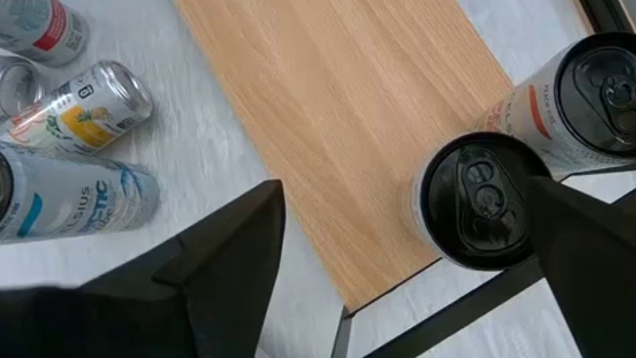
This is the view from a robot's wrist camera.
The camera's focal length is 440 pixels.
Which is more near to the fingers, the dark lid seen at (483,166) or the light wooden board seen at (358,70)? Return JSON. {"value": "dark lid"}
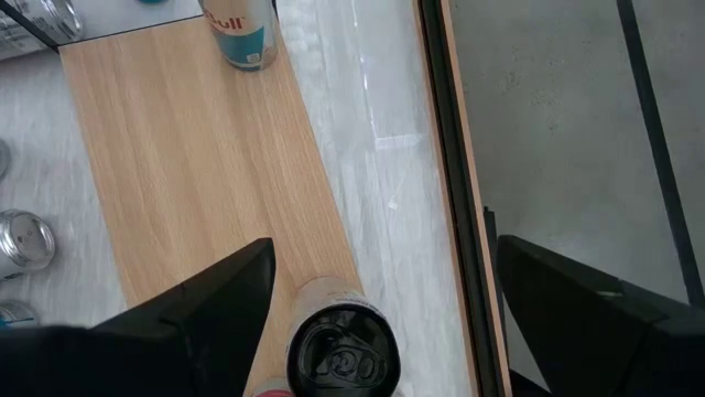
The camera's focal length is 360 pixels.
Which is more near to the fingers, the black-topped can seen at (344,363) or the light wooden board seen at (209,175)? Return JSON. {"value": "black-topped can"}
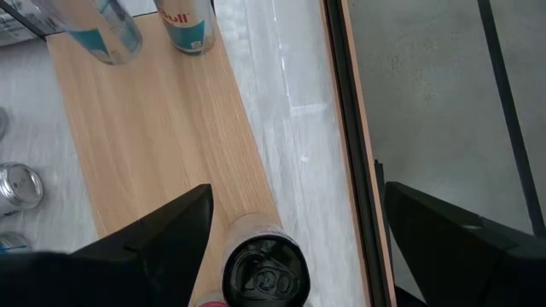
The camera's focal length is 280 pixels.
Which is more near to the fingers, the light wooden board seen at (162,133) or the can seen at (21,191)? Return JSON. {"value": "light wooden board"}
